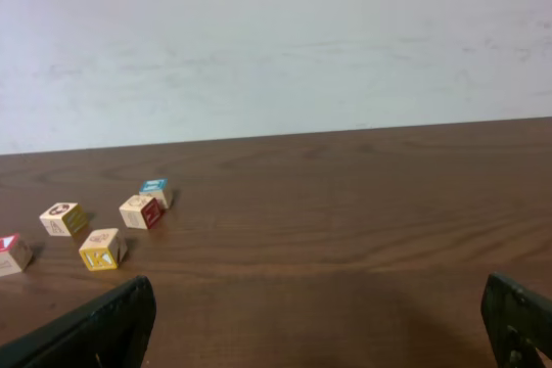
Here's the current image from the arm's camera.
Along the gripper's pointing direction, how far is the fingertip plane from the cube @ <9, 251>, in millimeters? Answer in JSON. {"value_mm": 202}
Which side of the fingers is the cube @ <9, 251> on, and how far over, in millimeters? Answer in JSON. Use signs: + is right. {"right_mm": -310}
